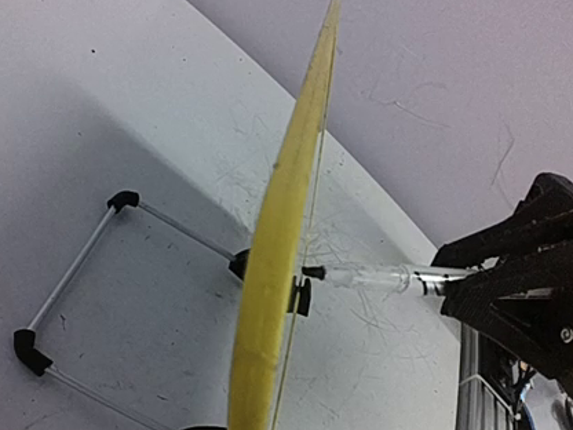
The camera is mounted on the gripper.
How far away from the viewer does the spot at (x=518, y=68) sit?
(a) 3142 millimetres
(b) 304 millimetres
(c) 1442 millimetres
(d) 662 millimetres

(d) 662 millimetres

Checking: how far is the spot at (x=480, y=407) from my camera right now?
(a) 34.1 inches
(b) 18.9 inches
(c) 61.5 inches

(b) 18.9 inches

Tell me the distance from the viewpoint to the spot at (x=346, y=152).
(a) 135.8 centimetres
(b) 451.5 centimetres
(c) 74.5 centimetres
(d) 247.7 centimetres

(c) 74.5 centimetres

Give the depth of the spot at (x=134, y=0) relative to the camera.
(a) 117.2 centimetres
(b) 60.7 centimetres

(b) 60.7 centimetres

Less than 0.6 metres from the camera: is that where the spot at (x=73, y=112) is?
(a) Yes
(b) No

(a) Yes

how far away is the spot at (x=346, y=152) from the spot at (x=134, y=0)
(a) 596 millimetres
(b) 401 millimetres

(b) 401 millimetres

